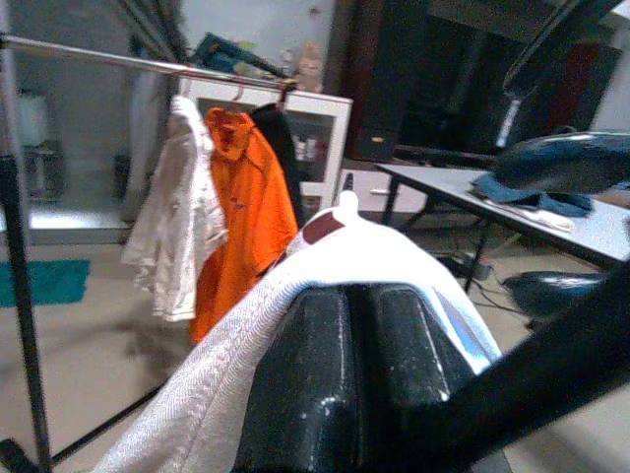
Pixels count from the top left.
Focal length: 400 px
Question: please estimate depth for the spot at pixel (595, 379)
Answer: The spot at pixel (595, 379) sits about 54 millimeters away.

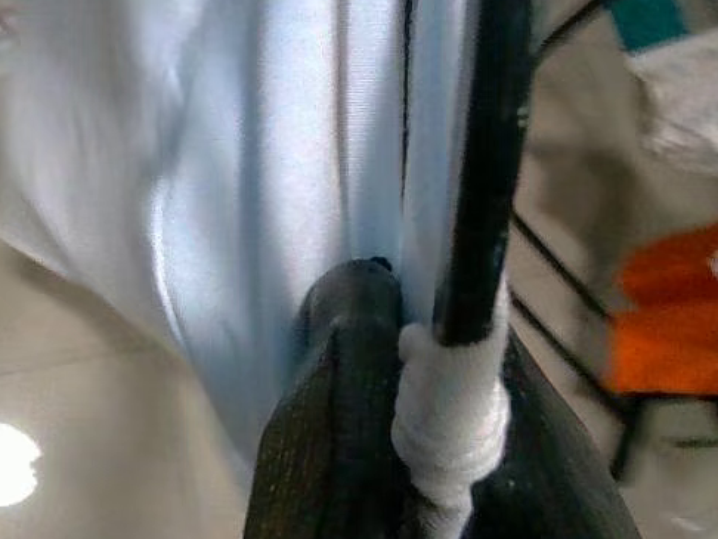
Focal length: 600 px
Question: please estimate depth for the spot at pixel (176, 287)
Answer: The spot at pixel (176, 287) sits about 118 millimeters away.

